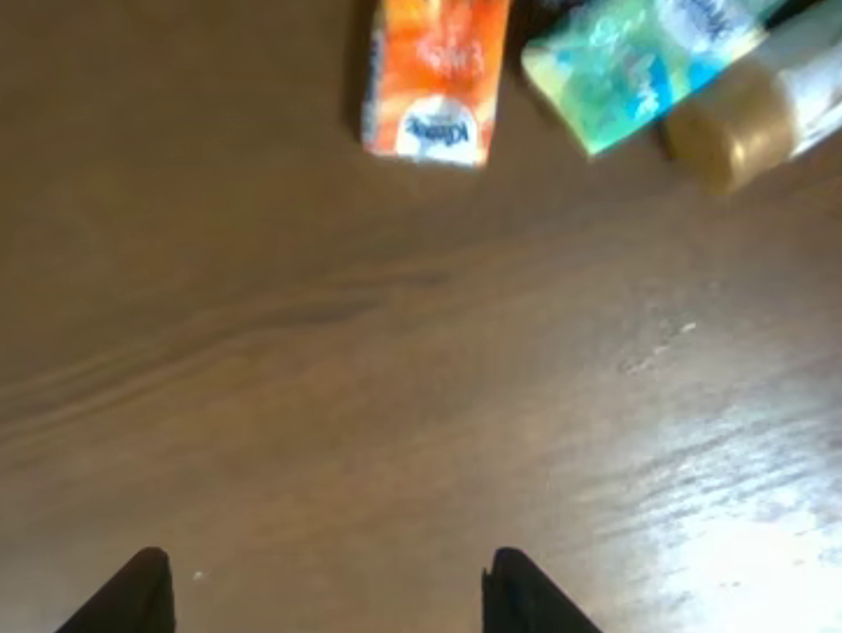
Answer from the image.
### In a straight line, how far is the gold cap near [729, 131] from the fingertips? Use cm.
The gap from the gripper tips to the gold cap near [729, 131] is around 27.4 centimetres.

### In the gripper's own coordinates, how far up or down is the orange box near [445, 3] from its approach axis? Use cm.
The gripper's vertical error to the orange box near [445, 3], expressed in its own frame, is 5.9 centimetres up.

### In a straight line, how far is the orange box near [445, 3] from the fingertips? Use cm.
The gap from the gripper tips to the orange box near [445, 3] is around 27.6 centimetres.

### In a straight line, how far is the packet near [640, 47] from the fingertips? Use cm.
The gap from the gripper tips to the packet near [640, 47] is around 27.4 centimetres.

